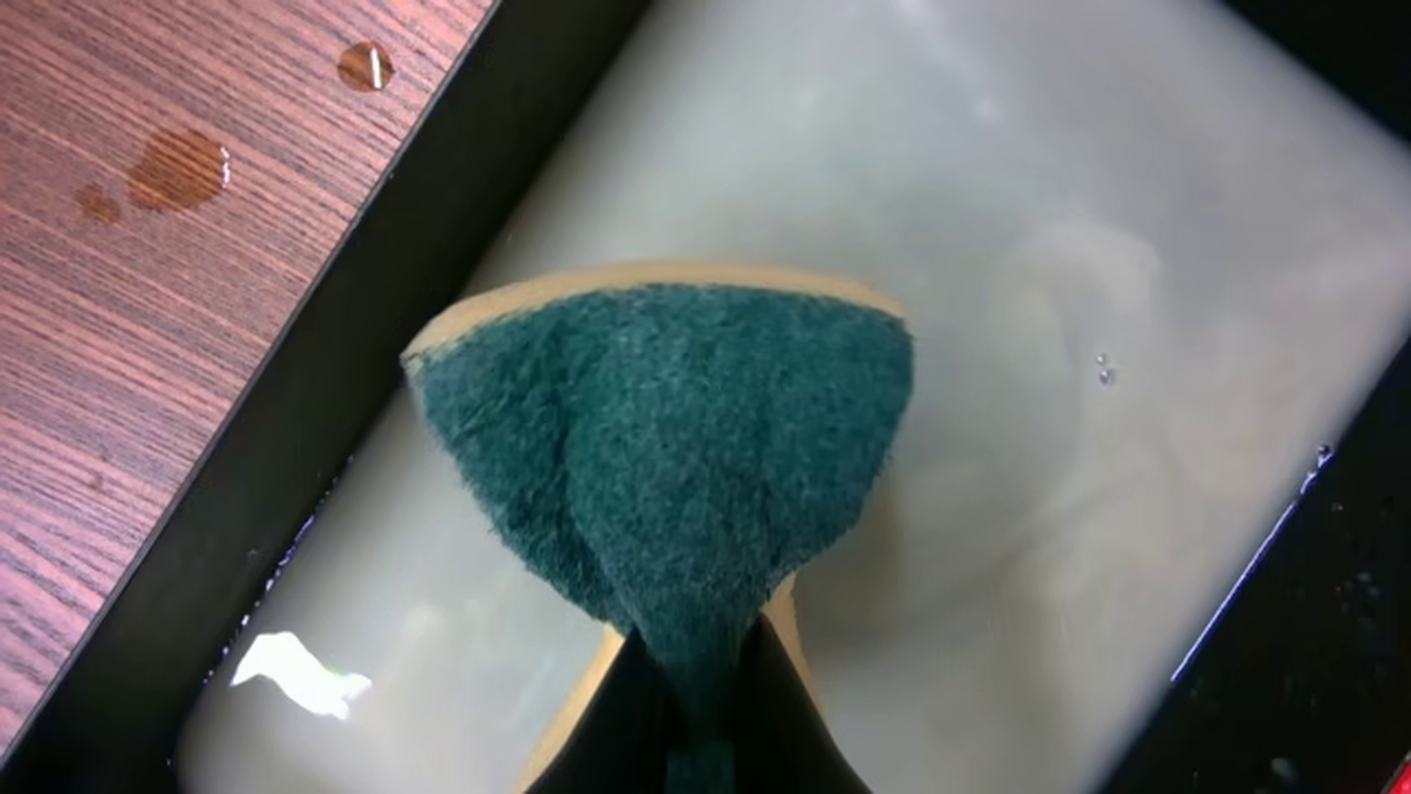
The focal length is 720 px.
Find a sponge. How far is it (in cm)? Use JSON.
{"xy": [664, 400], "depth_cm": 7.5}
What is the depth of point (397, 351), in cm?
13.5
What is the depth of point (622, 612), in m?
0.081
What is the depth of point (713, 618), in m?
0.077
